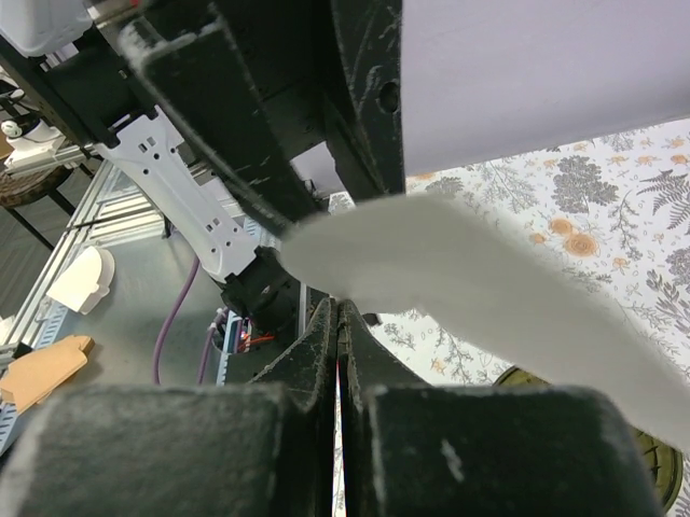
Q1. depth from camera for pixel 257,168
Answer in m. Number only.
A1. 0.119

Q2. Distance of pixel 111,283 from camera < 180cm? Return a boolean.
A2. True

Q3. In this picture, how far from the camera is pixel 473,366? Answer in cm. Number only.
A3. 50.7

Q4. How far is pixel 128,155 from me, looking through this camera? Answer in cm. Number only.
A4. 39.7

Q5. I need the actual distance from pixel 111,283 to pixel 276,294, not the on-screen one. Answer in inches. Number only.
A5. 16.4

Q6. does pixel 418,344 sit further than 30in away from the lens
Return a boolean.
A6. False

